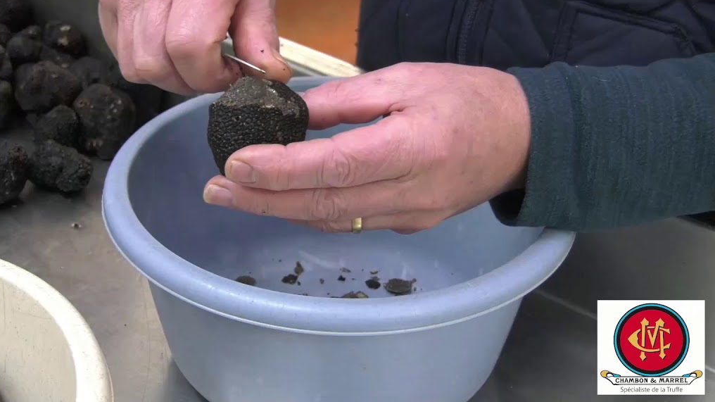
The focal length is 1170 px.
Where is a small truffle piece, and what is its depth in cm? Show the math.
Position in the image: (255, 117)
Edge pixels: (208, 132), (304, 102)
Apparent size = sqrt((304 - 208)**2 + (132 - 102)**2) = 101 px
Physical size ~ 5.7 cm
Depth = focal length * physical size / apparent size = 1170 * 5.7 / 101 = 66.0 cm
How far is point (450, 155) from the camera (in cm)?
61.8
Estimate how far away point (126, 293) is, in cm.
77.9
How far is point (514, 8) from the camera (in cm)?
81.2
